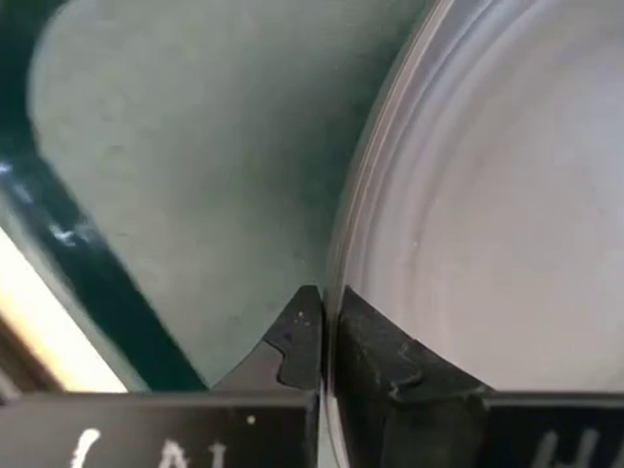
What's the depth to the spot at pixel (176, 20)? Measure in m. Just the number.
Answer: 0.144
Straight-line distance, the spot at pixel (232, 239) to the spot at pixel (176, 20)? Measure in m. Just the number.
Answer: 0.082
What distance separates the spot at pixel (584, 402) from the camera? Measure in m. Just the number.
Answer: 0.036
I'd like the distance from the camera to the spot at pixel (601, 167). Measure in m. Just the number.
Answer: 0.160
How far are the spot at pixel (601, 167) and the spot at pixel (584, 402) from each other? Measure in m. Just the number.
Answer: 0.155
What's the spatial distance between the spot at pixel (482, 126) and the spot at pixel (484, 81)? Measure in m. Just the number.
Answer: 0.014
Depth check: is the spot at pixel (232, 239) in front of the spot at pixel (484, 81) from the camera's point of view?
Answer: no
